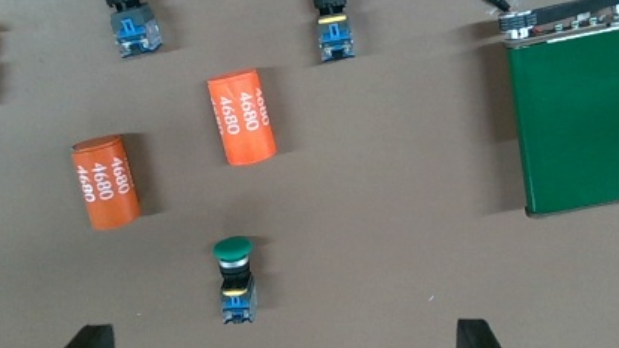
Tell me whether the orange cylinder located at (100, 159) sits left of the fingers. Yes.
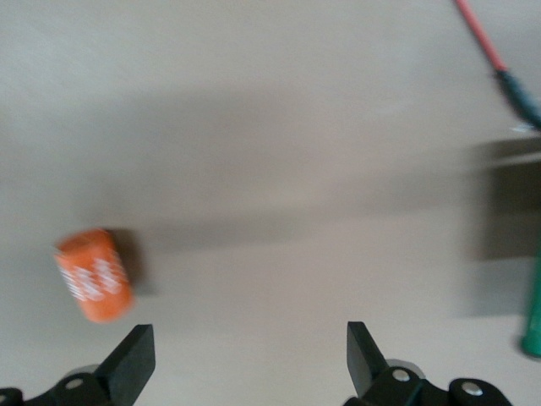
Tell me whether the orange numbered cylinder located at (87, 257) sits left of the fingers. Yes.
